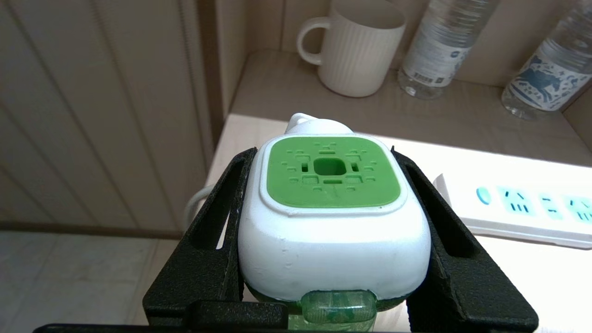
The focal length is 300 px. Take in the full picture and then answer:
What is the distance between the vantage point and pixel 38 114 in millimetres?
586

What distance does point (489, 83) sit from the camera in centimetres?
45.6

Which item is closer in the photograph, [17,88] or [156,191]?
[17,88]

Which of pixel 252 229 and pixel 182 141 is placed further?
pixel 182 141

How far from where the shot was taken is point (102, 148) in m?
0.657

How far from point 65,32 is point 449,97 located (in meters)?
0.581

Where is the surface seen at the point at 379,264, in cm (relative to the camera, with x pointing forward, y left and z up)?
(7.2, -2.0, -2.3)

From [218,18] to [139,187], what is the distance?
641 millimetres

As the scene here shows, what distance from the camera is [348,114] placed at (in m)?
0.370

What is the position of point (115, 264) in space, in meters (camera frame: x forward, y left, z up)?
(0.918, 0.556, -0.293)

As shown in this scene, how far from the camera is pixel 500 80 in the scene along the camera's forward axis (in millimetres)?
451

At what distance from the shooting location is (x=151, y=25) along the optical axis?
0.443 m

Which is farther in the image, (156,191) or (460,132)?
(156,191)

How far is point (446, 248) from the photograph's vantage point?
3.40 inches

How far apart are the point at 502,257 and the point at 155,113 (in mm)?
580

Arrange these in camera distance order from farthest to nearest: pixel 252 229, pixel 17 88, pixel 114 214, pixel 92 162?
pixel 114 214 > pixel 92 162 > pixel 17 88 > pixel 252 229

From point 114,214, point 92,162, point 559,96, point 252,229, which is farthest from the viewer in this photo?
point 114,214

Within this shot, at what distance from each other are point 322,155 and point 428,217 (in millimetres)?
36

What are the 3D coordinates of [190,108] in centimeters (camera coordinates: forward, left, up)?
(56.1, 19.8, 11.4)

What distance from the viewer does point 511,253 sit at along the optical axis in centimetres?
27.8

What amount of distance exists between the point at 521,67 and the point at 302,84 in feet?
1.061

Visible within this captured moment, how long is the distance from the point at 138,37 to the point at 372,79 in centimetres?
35.8

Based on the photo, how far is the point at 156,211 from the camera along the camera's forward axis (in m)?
0.857
